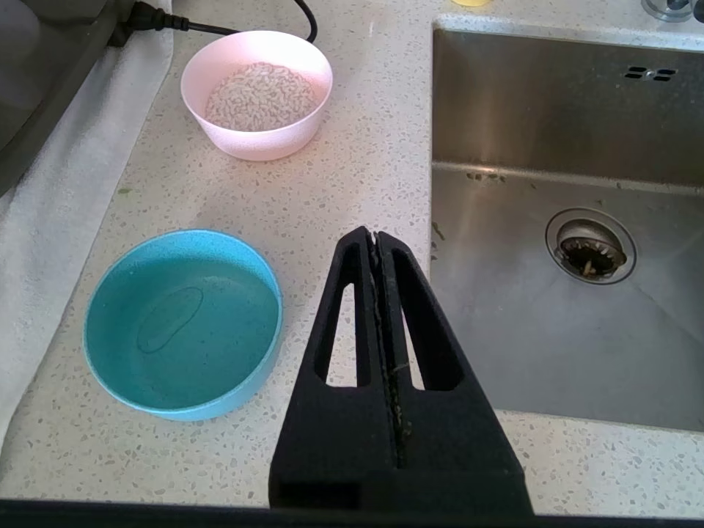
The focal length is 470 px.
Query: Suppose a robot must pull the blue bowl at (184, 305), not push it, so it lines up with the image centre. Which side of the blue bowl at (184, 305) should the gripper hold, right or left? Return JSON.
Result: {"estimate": "right"}
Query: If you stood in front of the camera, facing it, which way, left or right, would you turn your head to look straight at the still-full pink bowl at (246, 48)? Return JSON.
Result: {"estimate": "right"}
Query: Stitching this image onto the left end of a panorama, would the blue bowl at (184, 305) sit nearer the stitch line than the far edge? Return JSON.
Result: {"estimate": "no"}
